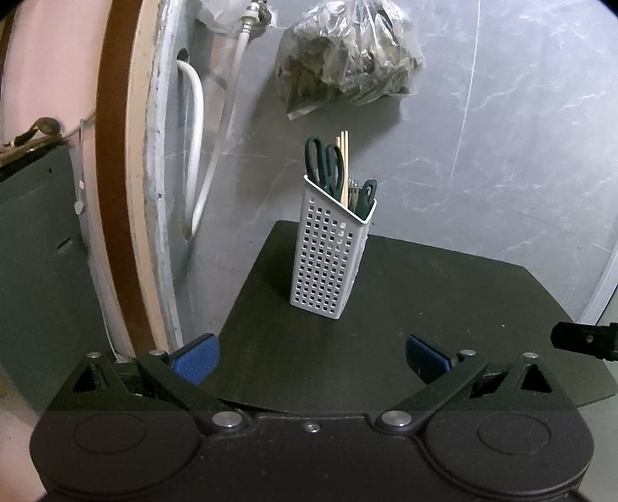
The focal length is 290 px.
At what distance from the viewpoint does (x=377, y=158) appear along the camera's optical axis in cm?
57.3

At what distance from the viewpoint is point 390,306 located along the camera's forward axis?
1.364 feet

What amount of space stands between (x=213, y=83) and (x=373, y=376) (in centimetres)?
62.8

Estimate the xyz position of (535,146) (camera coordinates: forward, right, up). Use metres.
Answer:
(0.503, 0.542, 0.285)

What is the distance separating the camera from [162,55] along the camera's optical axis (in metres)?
0.396

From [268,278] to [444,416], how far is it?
38.7 centimetres

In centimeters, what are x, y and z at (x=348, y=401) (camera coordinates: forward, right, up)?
(26.1, 3.6, -13.7)

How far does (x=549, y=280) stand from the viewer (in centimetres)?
66.6

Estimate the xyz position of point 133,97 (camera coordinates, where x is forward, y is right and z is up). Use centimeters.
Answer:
(39.9, -33.7, 31.4)

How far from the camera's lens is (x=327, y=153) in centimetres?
33.6

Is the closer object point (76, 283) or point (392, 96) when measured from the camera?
point (392, 96)

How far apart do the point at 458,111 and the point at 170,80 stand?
60.5cm

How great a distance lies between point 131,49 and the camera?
13.70 inches

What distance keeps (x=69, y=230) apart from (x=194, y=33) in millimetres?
661

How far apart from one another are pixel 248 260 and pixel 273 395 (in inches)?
19.48

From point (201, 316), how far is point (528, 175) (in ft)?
3.242

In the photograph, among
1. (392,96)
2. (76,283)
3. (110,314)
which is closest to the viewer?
(392,96)

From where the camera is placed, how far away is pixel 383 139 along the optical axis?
553mm

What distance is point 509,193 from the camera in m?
0.570

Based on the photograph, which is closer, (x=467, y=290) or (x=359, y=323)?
(x=359, y=323)

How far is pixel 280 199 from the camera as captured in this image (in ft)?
2.079

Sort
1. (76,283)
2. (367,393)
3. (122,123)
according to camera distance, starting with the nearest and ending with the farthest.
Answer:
(367,393)
(122,123)
(76,283)

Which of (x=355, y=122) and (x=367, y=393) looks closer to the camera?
(x=367, y=393)
